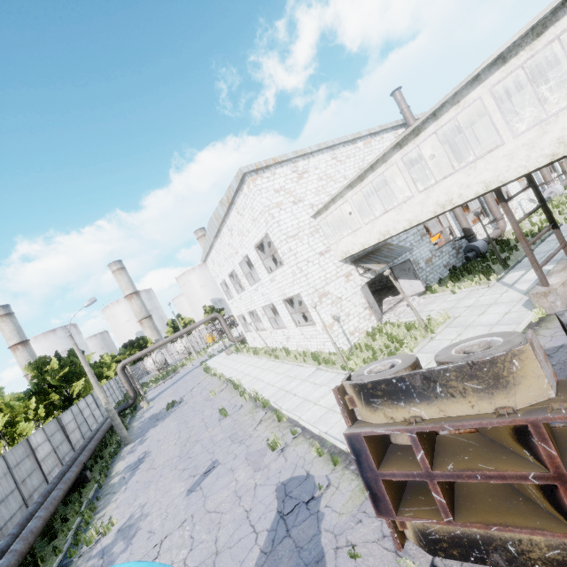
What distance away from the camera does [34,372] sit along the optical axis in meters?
32.2

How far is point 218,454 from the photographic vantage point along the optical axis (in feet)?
37.9

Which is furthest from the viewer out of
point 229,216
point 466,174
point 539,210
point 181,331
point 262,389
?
point 181,331

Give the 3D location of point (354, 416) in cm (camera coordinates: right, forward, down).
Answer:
(128, 510, 240)

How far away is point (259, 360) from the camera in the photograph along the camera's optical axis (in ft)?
78.4

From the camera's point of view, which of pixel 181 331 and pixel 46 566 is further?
pixel 181 331

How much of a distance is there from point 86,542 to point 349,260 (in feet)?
54.0

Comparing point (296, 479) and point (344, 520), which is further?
point (296, 479)

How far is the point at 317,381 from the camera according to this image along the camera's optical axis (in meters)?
13.5

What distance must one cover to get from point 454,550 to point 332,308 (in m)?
11.9

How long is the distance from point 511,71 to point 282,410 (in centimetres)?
1322

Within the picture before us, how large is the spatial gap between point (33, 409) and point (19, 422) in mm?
5193

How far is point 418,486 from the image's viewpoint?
4.84 m

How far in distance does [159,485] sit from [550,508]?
12795 mm

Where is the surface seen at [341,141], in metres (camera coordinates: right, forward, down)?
(3.67, 17.95, -9.00)

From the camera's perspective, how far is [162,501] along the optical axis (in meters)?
10.2

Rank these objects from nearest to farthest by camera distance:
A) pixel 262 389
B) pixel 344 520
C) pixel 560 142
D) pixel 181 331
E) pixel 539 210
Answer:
1. pixel 344 520
2. pixel 560 142
3. pixel 262 389
4. pixel 539 210
5. pixel 181 331

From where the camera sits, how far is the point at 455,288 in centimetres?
1518

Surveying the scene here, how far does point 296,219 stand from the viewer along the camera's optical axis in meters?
16.0

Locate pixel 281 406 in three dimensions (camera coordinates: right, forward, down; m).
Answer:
(-0.10, 12.91, 5.59)

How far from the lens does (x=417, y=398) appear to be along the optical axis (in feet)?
13.9

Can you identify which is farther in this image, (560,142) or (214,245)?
(214,245)

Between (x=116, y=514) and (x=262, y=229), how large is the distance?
569 inches
